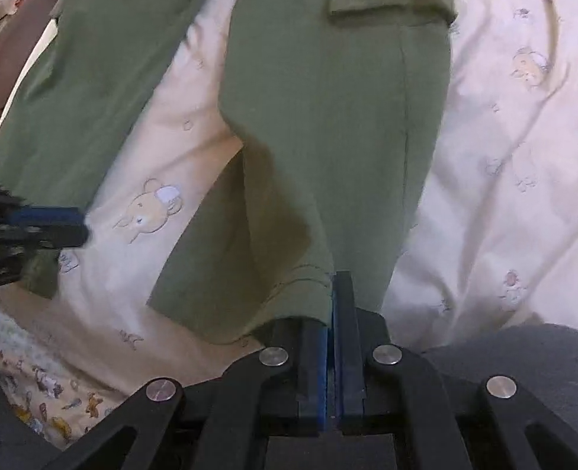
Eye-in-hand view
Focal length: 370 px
- farthest of pixel (266,384) and pixel (128,383): pixel (128,383)
- farthest of pixel (74,42) and pixel (196,182): pixel (74,42)
- farthest of pixel (570,254) and pixel (275,28): pixel (275,28)
- pixel (229,334) z distance from camera: 246 mm
- point-to-point distance pixel (266,384)–pixel (74,42): 458 mm
